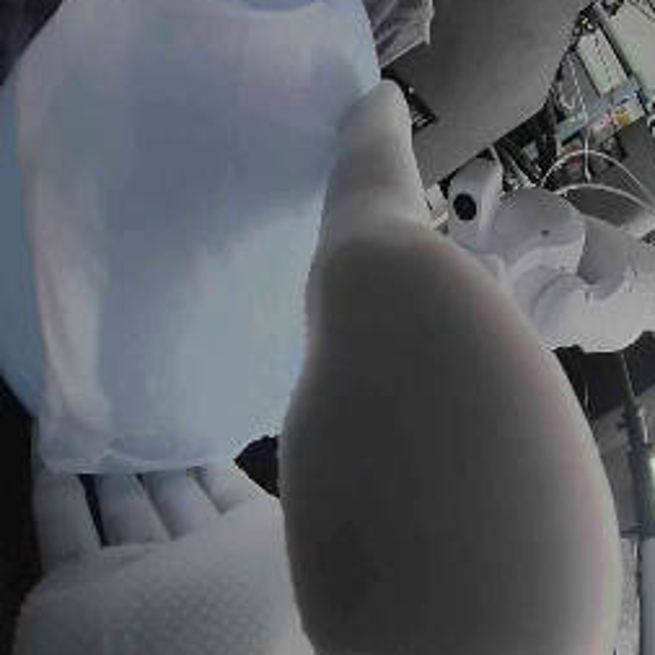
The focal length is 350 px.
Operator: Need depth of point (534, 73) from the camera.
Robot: It's 0.399m away.
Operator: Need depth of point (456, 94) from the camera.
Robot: It's 0.374m away.
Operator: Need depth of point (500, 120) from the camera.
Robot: It's 0.509m away.
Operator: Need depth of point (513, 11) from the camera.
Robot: It's 0.262m away.
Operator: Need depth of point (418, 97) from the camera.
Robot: It's 0.344m away.
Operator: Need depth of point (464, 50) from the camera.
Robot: It's 0.297m away.
